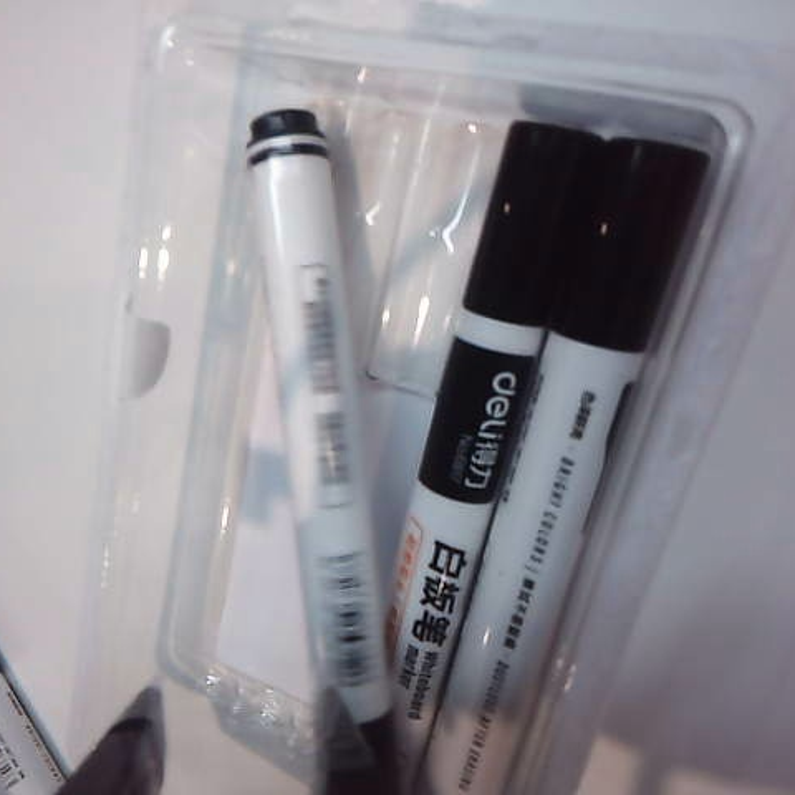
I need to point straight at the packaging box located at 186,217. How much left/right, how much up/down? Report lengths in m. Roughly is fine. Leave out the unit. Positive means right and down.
-0.02, -0.03
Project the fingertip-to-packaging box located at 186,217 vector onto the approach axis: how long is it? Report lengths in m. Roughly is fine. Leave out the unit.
0.10
